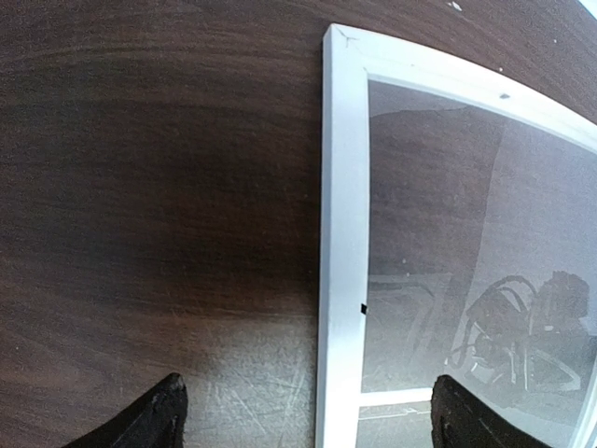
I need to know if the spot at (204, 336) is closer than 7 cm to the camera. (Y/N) N
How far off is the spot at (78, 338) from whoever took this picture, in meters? I'd say 0.117 m.
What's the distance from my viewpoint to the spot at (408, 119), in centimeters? The depth is 15.4 cm.
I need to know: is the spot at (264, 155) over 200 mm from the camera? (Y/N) N
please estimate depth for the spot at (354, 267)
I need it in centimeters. Somewhere near 13.5 cm.
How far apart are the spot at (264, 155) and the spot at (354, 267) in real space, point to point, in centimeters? They're about 6.4 cm apart.
